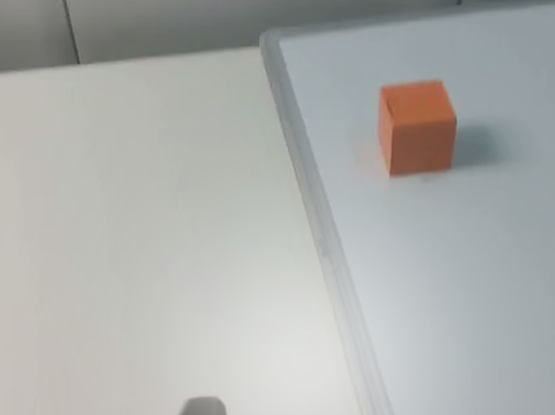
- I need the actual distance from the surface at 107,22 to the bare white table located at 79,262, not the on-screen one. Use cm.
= 32.3
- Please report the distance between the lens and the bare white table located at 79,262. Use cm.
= 58.4
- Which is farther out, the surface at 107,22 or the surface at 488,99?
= surface at 107,22
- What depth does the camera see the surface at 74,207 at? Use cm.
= 62.7
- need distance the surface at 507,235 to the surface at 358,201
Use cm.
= 11.3
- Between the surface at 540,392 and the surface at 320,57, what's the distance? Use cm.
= 39.5
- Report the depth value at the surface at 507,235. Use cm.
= 58.3
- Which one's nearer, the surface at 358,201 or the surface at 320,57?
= surface at 358,201
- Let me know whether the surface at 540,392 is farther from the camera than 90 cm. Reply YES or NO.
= NO
